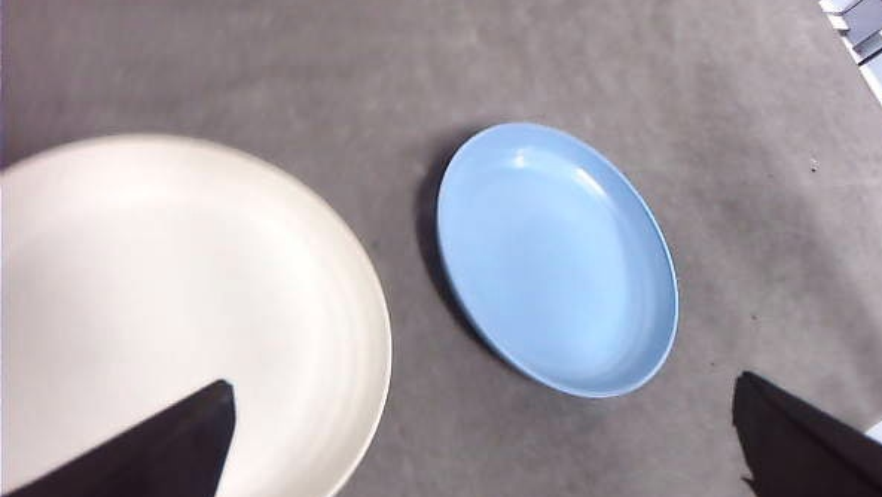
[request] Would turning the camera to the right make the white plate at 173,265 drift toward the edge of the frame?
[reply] yes
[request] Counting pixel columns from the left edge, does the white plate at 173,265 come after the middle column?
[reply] no
